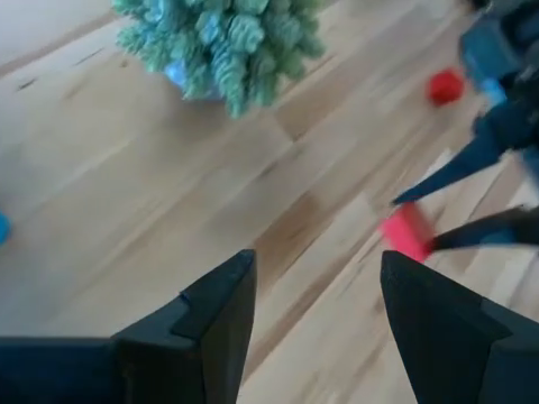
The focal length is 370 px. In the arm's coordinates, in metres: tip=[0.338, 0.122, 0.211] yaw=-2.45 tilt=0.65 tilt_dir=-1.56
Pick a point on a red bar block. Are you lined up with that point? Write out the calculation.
Red bar block: pixel (408, 230)
Going straight down, the gripper lands at: (190, 261)
Error right in the image ≈ 0.114 m
Error up in the image ≈ 0.020 m
Image right, in the arm's axes = (cos(yaw), sin(yaw)) = (cos(-2.45), sin(-2.45)) = (-0.770, -0.638)
Image up, in the arm's axes = (-sin(yaw), cos(yaw)) = (0.638, -0.770)
Move = error right × image right + error up × image up = 0.114 × (-0.770, -0.638) + 0.020 × (0.638, -0.770) = (-0.075, -0.088) m
New position = tip + move = (0.338, 0.122) + (-0.075, -0.088) = (0.263, 0.034) m
Distance to move = √((-0.075)² + (-0.088)²) = 0.116 m
Lined up (within 0.02 m)? 0.116 ≥ 0.02, so no
